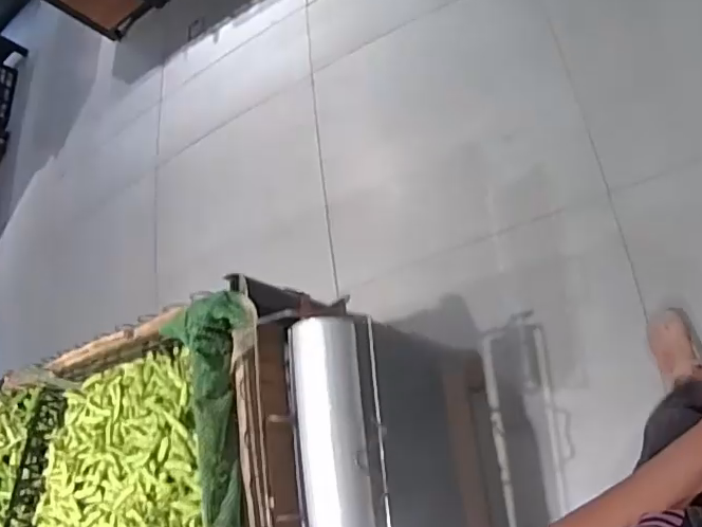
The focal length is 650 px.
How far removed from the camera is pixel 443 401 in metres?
1.345

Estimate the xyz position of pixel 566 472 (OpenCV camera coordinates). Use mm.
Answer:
(488, 485, 1391)

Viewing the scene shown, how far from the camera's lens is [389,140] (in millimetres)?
1965

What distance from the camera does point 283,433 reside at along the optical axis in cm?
87.5

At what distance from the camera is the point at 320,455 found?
83.4cm

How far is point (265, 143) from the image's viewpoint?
2.287m

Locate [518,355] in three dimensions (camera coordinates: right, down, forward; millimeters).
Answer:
(410, 227, 1558)

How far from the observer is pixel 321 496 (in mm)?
821

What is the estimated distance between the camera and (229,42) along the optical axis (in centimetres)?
257.5

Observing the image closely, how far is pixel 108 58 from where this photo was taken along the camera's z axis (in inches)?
128.76

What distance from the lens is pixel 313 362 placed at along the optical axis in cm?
88.9
